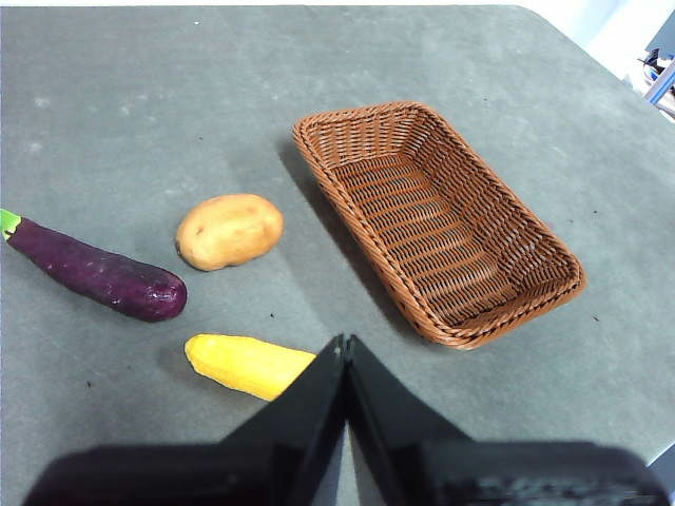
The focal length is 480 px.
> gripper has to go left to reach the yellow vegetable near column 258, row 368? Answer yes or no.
Yes.
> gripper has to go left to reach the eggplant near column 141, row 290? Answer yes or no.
Yes.
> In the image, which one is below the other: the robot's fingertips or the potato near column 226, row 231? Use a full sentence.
In the image, the robot's fingertips are below the potato near column 226, row 231.
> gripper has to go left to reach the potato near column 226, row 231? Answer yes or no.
Yes.
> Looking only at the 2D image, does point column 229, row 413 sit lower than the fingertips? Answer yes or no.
Yes.
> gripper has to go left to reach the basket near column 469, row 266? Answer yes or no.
No.
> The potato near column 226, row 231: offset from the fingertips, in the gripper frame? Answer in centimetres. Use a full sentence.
The TCP reaches the potato near column 226, row 231 after a tool-frame translation of 10.0 cm left, 5.1 cm down and 26.7 cm forward.
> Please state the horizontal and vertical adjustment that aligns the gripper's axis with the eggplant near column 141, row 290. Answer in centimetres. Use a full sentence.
The in-plane displacement from the gripper axis to the eggplant near column 141, row 290 amounts to 15.3 cm left and 8.0 cm down.
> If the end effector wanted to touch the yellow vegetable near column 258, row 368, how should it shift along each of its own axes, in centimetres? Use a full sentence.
The hand-frame displacement from the fingertips to the yellow vegetable near column 258, row 368 is 6.2 cm left, 12.7 cm down and 17.9 cm forward.
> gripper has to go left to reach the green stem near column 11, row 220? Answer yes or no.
Yes.
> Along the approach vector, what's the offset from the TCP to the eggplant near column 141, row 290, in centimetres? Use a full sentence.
The forward offset of the eggplant near column 141, row 290 from the gripper's fingertips along the gripper's pointing direction is 21.4 cm.
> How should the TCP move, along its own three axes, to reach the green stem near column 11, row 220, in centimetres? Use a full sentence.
In the end effector's own frame, reaching the green stem near column 11, row 220 takes a move of 26.3 cm left, 3.6 cm down and 24.9 cm forward.
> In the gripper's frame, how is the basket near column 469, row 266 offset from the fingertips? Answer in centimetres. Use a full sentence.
Measured from the fingertips in the gripper frame, the basket near column 469, row 266 lies 13.0 cm right, 11.5 cm down and 34.8 cm forward.
